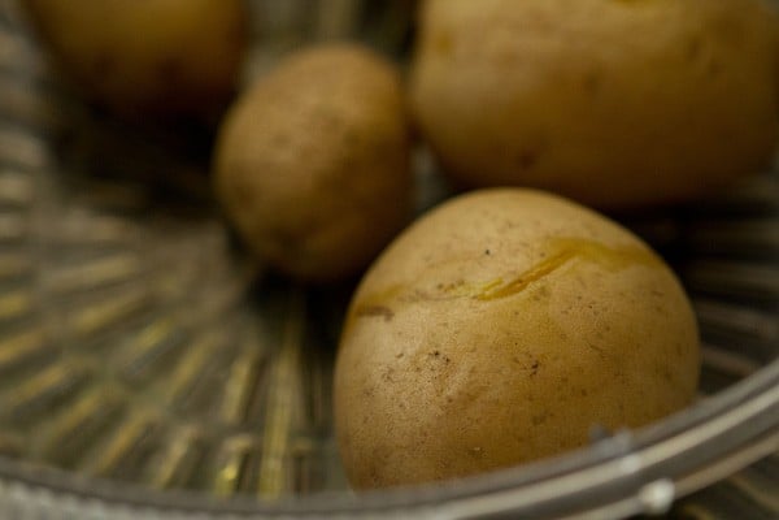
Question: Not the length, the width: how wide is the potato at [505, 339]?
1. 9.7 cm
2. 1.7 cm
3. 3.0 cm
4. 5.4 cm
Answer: 4

